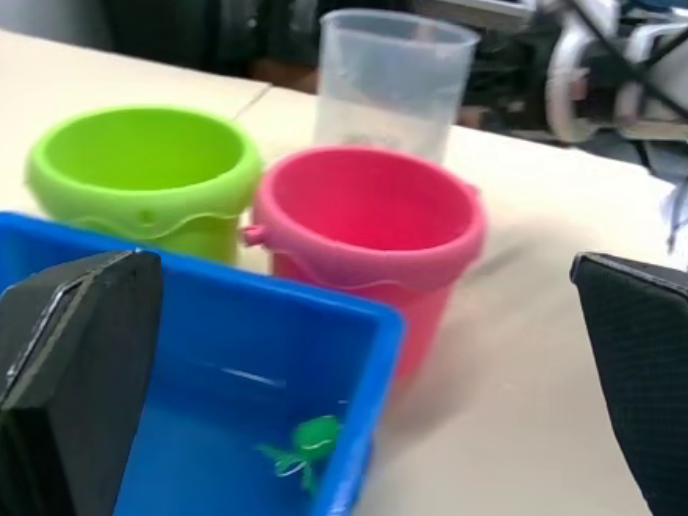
Q: In three-dimensional space, how far apart are the spot at (x=616, y=347) and the spot at (x=645, y=189)? A rough figure will do. Say it as you would aloud.
A: Twenty-three inches.
Q: Out of the spot at (x=301, y=315) and the spot at (x=645, y=189), which is closer in?
A: The spot at (x=301, y=315).
Q: Hey, which is nearer the camera, the spot at (x=283, y=249) or the spot at (x=616, y=347)?
A: The spot at (x=616, y=347).
